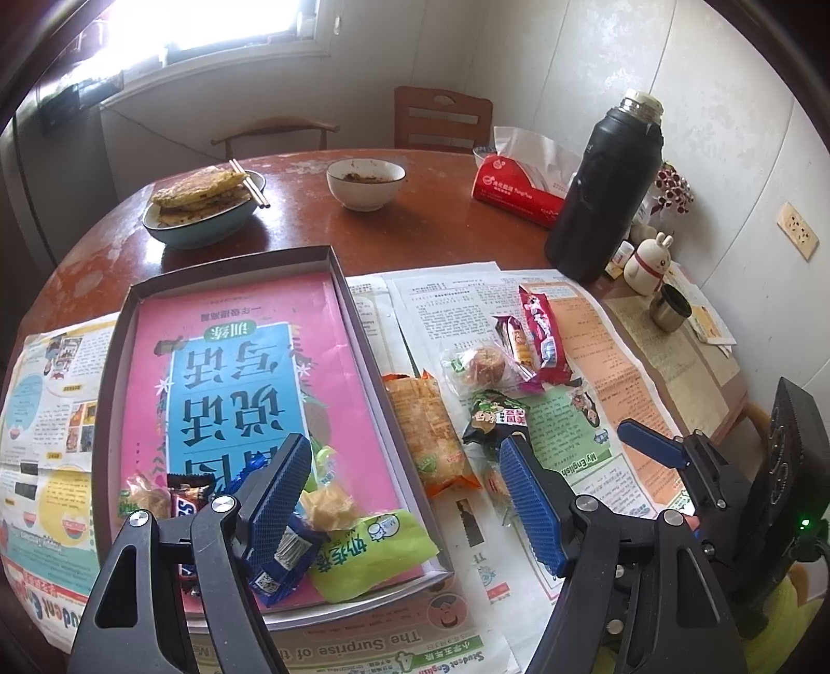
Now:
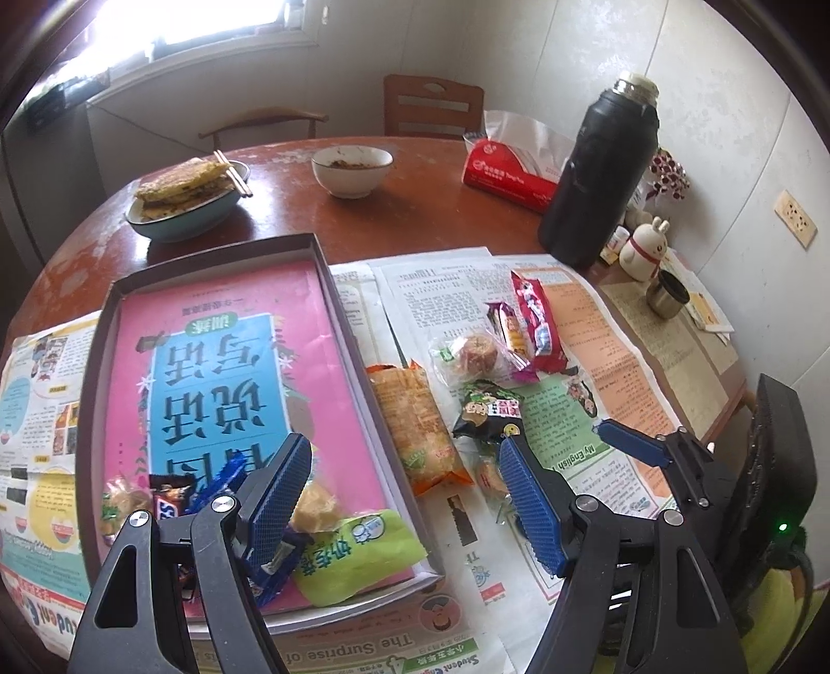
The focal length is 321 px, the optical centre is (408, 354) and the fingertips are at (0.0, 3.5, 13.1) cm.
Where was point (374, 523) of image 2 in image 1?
[389, 522]
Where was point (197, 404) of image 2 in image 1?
[216, 407]
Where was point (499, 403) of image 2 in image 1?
[506, 412]
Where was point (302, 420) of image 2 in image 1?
[320, 425]
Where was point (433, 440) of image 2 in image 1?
[444, 446]
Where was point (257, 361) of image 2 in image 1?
[276, 368]
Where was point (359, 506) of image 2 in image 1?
[374, 506]
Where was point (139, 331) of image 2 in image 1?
[157, 335]
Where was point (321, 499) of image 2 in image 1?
[339, 498]
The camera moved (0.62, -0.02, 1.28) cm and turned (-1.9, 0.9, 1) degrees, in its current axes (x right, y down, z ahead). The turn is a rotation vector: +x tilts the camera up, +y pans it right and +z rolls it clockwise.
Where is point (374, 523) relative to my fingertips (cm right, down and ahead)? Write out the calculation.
In image 1: (389, 522)
Lens distortion: significant, but it mostly cancels in the depth
Without the rotation = (389, 522) rotated by (1.9, -0.9, -1) degrees = (387, 509)
Disparity in y = 509 - 523 = -14 px
Pixels from centre = 509 - 354 = 155 px
Depth = (focal length * move down - pixels from centre * move ahead) / disparity = (321 * (-0.02) - 155 * 1.28) / (-14) = (-6.42 - 198.4) / (-14) = -204.82 / (-14) = 14.6 cm
Right of the camera: about -1.7 cm
Down from the camera: about 8.5 cm
Offset = (right, down, depth) - fingertips = (-1.7, 8.5, 14.6) - (0.0, 3.5, 13.1) = (-1.7, 5.0, 1.5) cm
Is that point where the fingertips would close? no
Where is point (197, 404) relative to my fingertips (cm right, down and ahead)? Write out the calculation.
In image 1: (216, 407)
Lens distortion: too large to triangulate
Estimated depth: about 19.5 cm
Right of the camera: about -15.4 cm
Down from the camera: about 3.6 cm
Offset = (right, down, depth) - fingertips = (-15.4, 3.6, 19.5) - (0.0, 3.5, 13.1) = (-15.4, 0.1, 6.4) cm
Is that point where the fingertips would close? no
